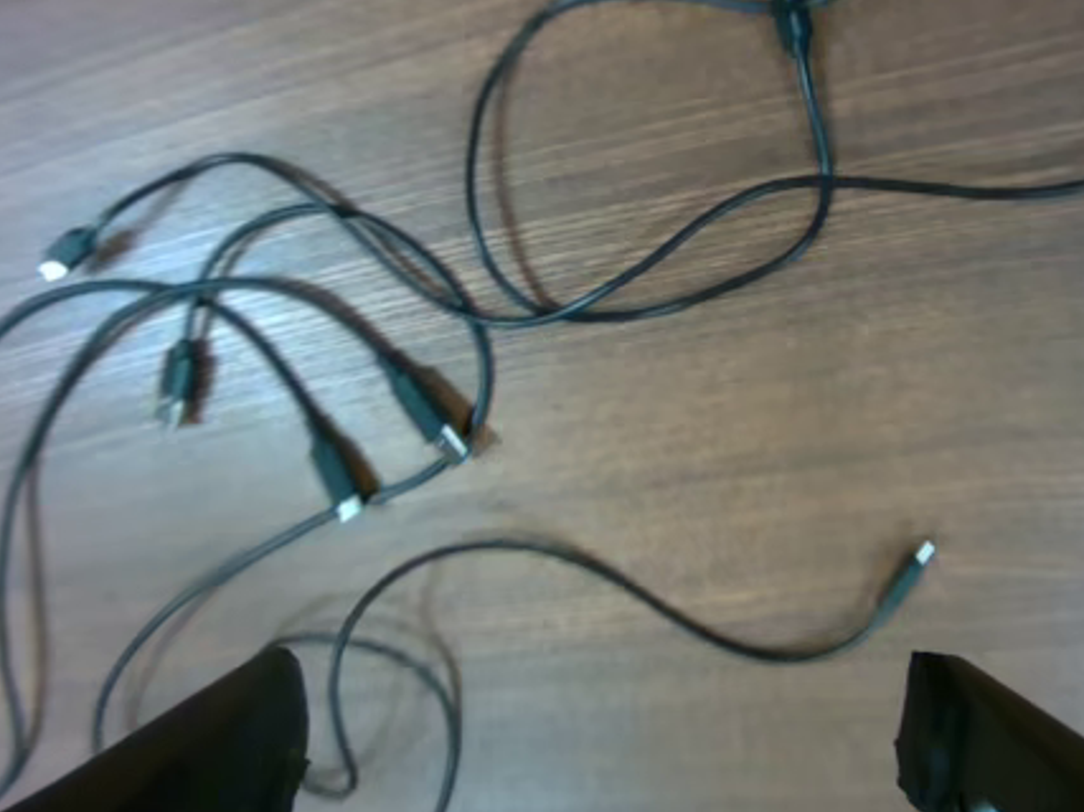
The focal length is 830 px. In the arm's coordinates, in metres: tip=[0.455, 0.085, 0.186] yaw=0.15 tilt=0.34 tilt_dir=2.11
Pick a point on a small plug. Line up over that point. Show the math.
Small plug: pixel (74, 244)
Where the gripper would land: (695, 426)
Gap right in the picture ≈ -0.237 m
Gap up in the picture ≈ 0.064 m
Picture right, in the arm's axes = (cos(yaw), sin(yaw)) = (cos(0.15), sin(0.15)) = (0.989, 0.149)
Picture up, in the arm's axes = (-sin(yaw), cos(yaw)) = (-0.149, 0.989)
Move = gap right × picture right + gap up × picture up = -0.237 × (0.989, 0.149) + 0.064 × (-0.149, 0.989) = (-0.244, 0.028) m
New position = tip + move = (0.455, 0.085) + (-0.244, 0.028) = (0.211, 0.113) m
Length of the move = √((-0.244)² + 0.028²) = 0.246 m
Lined up before the move (within 0.02 m)? 0.246 ≥ 0.02, so no
